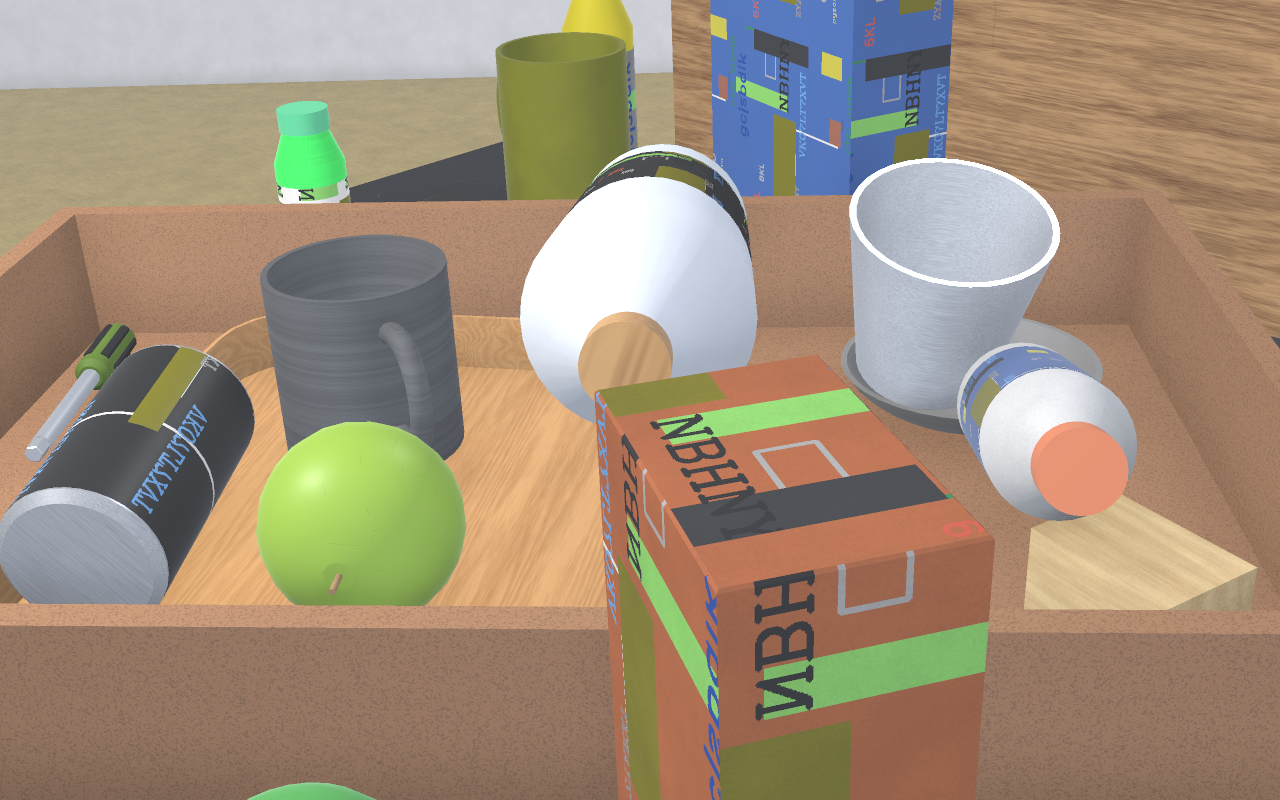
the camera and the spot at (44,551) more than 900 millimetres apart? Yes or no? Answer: no
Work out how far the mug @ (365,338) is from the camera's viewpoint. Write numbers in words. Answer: six hundred fifty-one millimetres
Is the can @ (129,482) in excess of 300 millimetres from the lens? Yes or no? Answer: yes
